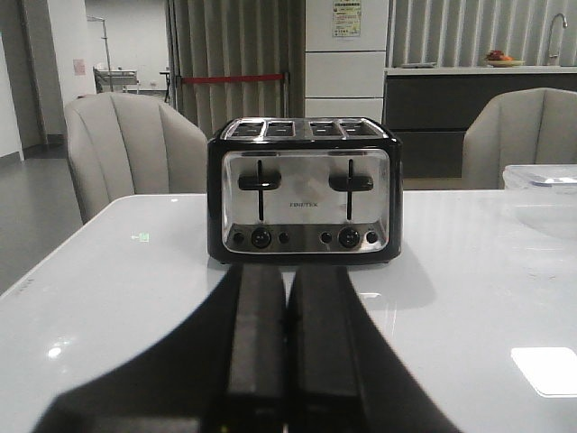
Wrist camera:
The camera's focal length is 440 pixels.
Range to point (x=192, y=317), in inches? About 3.6 inches.
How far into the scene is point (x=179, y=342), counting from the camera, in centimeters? About 8.1 centimeters from the camera.
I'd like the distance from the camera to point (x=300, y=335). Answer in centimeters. Roughly 8.6 centimeters.
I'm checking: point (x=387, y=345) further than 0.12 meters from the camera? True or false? False.
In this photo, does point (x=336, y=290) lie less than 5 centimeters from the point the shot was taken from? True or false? False.
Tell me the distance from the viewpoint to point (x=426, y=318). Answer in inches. Somewhere near 19.0 inches.
